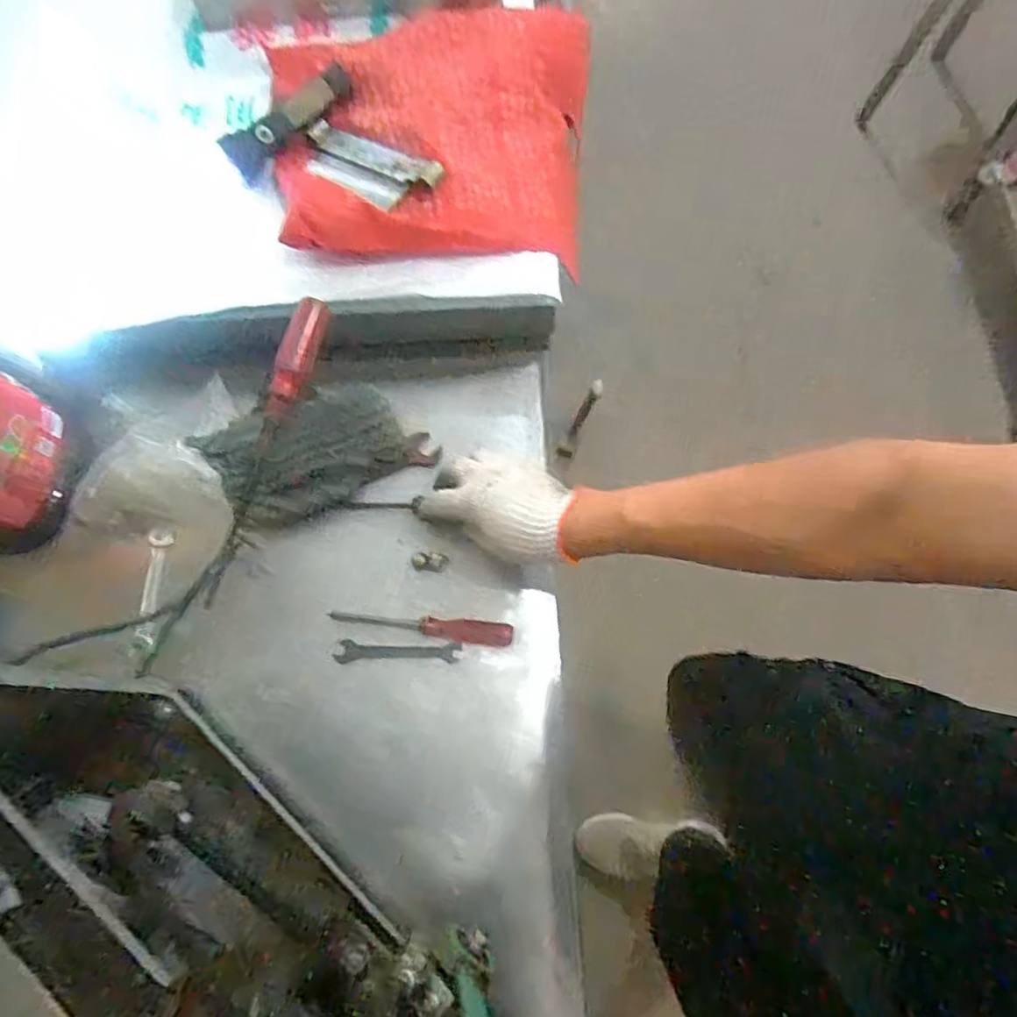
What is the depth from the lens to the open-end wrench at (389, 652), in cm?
59.3
